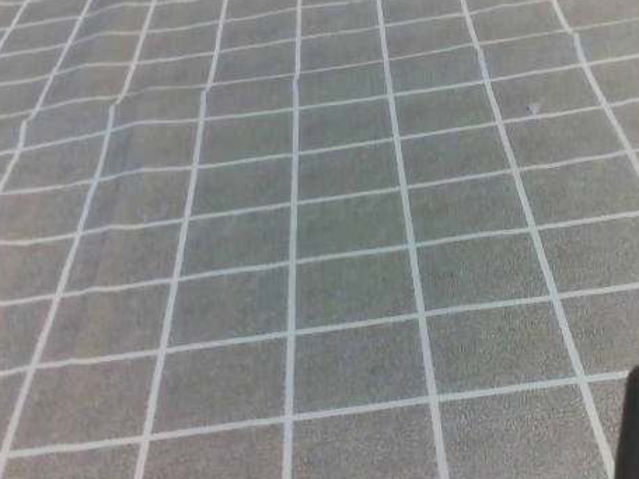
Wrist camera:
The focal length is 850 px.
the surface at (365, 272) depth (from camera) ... 32.0cm.
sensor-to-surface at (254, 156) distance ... 39.1cm.
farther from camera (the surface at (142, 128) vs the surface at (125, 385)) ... The surface at (142, 128).
